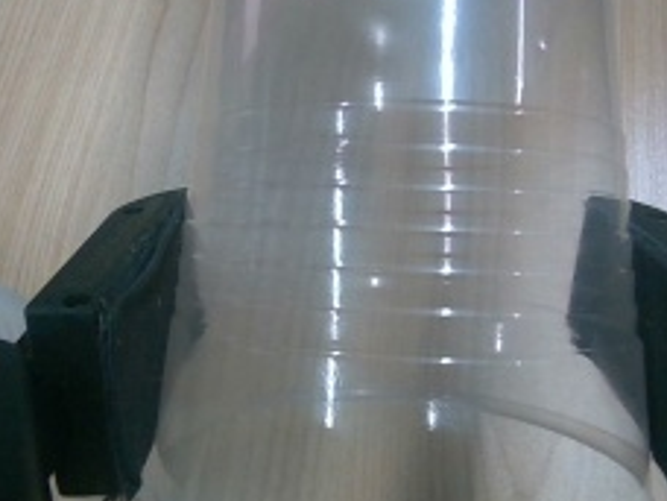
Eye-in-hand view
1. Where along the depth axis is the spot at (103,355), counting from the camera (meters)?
around 0.071 m
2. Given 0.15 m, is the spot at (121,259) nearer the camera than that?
yep
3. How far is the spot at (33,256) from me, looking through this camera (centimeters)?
around 19.2 cm
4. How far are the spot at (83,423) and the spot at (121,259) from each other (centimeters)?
around 2.0 cm
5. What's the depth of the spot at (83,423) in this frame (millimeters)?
around 73 mm
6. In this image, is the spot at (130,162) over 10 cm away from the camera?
yep
